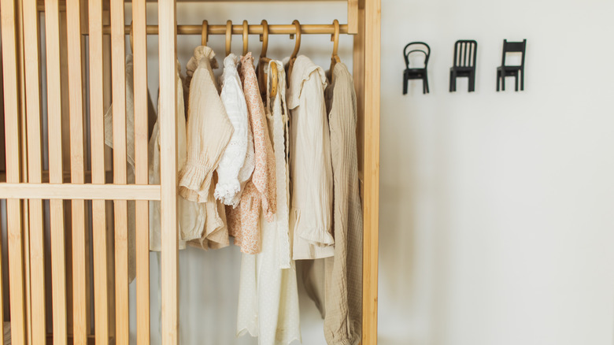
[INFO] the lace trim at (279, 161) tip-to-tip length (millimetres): 399
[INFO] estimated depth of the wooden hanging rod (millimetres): 1034
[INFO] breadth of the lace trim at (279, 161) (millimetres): 18
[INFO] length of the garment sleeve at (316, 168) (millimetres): 325
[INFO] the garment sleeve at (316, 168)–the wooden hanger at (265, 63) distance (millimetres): 255
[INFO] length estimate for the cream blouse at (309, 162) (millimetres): 380
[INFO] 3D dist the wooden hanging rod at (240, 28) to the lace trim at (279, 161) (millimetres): 279
